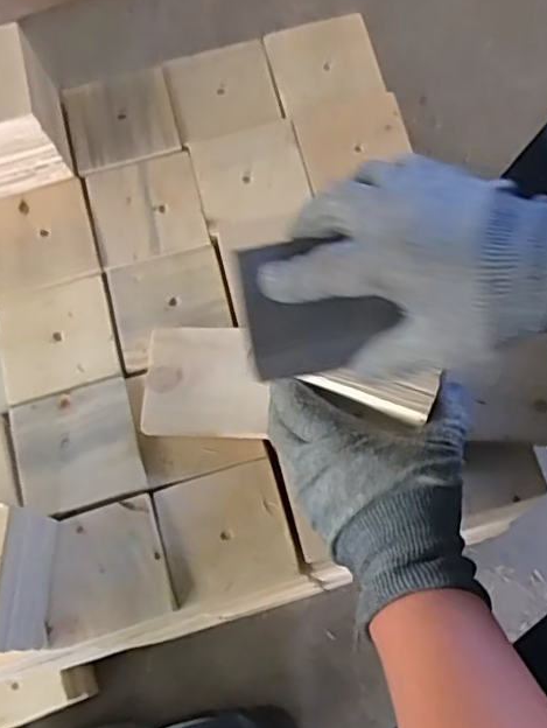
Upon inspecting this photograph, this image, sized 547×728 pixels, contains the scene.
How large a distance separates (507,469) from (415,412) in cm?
12.8

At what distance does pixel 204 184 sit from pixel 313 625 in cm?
48.2

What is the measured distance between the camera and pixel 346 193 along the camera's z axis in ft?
1.249

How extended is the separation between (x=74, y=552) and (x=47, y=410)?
0.113 metres

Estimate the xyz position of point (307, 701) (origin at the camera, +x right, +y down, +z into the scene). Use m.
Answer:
(0.037, 0.374, 0.734)

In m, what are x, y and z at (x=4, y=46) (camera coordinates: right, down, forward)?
(-0.207, -0.245, 0.582)

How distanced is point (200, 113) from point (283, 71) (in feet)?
0.272

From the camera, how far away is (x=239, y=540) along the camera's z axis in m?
0.504

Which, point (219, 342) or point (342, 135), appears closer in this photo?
point (219, 342)

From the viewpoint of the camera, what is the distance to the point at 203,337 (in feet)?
1.775

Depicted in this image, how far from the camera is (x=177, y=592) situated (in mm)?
496

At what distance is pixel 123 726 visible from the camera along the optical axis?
2.353ft

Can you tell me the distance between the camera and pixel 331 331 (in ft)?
1.283

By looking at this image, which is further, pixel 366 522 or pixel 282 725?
pixel 282 725

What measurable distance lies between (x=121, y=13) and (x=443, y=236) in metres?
0.955

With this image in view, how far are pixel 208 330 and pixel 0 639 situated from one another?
0.256m

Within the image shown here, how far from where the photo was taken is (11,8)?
108.9cm

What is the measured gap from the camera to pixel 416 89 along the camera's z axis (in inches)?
38.16

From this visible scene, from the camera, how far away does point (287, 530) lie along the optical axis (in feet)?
1.638

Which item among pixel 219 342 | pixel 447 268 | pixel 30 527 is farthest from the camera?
pixel 219 342

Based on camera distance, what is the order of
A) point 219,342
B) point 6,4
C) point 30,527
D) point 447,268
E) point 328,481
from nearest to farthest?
point 447,268
point 328,481
point 30,527
point 219,342
point 6,4

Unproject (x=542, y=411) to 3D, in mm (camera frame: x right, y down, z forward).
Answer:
(195, 34, 481)

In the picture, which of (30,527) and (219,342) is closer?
(30,527)
